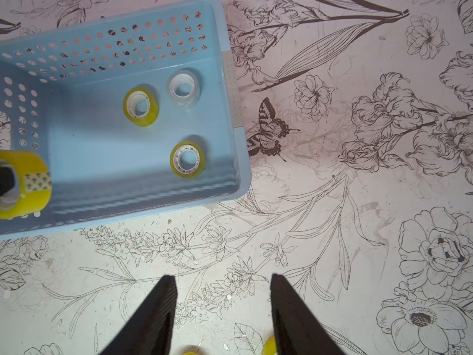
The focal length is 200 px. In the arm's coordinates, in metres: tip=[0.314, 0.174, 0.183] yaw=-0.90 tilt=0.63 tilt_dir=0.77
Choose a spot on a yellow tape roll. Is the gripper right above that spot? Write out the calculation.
Yellow tape roll: at (27, 197)
Spot straight below the gripper: (234, 238)
Gap right in the image ≈ -0.149 m
Gap up in the image ≈ 0.042 m
Image right, in the arm's axes = (cos(yaw), sin(yaw)) = (cos(-0.90), sin(-0.90)) = (0.622, -0.783)
Image up, in the arm's axes = (-sin(yaw), cos(yaw)) = (0.783, 0.622)
Move = gap right × image right + gap up × image up = -0.149 × (0.622, -0.783) + 0.042 × (0.783, 0.622) = (-0.060, 0.143) m
Target = tip + move = (0.314, 0.174) + (-0.060, 0.143) = (0.254, 0.317) m
Distance to move = √((-0.060)² + 0.143²) = 0.155 m
Lined up (within 0.02 m)? 0.155 ≥ 0.02, so no
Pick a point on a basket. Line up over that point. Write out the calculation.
Basket: at (57, 78)
Spot straight below the gripper: (234, 238)
Gap right in the image ≈ -0.254 m
Gap up in the image ≈ 0.209 m
Image right, in the arm's axes = (cos(yaw), sin(yaw)) = (cos(-0.90), sin(-0.90)) = (0.622, -0.783)
Image up, in the arm's axes = (-sin(yaw), cos(yaw)) = (0.783, 0.622)
Move = gap right × image right + gap up × image up = -0.254 × (0.622, -0.783) + 0.209 × (0.783, 0.622) = (0.006, 0.329) m
Target = tip + move = (0.314, 0.174) + (0.006, 0.329) = (0.320, 0.503) m
Distance to move = √(0.006² + 0.329²) = 0.329 m
Lined up to begin with (within 0.02 m)? 0.329 ≥ 0.02, so no
